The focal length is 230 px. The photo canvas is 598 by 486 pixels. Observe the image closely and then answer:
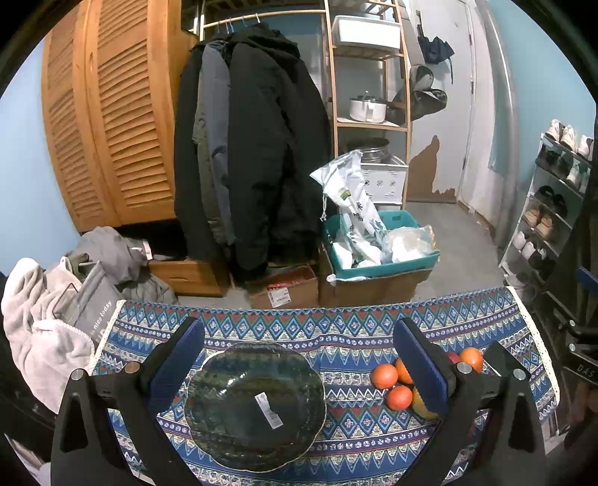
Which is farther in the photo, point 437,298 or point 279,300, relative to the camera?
point 279,300

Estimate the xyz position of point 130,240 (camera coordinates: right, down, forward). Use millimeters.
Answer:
(-748, -51, 832)

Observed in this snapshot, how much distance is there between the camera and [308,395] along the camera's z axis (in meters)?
0.337

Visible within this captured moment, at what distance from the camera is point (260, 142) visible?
53.7 cm

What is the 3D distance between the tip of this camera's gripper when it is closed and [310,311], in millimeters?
369

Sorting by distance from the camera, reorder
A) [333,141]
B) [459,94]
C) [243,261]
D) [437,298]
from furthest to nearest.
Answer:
[459,94] > [333,141] > [243,261] > [437,298]

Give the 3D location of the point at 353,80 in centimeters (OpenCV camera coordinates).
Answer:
(26.1, -79.6, 82.8)

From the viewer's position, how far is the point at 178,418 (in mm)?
305

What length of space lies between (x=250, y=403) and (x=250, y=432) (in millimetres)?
59

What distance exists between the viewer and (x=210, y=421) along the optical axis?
1.005 ft

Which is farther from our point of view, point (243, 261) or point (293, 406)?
point (243, 261)

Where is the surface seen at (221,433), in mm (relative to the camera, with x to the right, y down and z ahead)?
(-133, 318, 291)

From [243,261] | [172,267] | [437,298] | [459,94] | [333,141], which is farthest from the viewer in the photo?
[459,94]

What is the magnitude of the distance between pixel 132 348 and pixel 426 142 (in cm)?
201.9

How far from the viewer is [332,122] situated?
0.738 m

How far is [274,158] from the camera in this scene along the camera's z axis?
571 millimetres

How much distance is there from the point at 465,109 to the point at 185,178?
78.09 inches

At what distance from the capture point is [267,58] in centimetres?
46.9

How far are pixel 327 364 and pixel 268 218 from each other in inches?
18.12

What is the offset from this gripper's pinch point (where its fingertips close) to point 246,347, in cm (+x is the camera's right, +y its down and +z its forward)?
(-9.6, 14.8, 27.2)

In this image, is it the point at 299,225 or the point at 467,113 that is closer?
the point at 299,225

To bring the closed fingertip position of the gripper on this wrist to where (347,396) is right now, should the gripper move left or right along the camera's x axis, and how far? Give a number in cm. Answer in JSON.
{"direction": "right", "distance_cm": 8.5}

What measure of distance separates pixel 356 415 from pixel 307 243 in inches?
22.71

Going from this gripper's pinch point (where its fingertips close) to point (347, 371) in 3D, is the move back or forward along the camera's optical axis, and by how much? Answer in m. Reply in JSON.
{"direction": "forward", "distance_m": 0.240}

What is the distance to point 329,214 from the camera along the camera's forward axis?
2.627 feet

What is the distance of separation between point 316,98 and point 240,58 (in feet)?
1.260

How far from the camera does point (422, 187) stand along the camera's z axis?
1650 mm
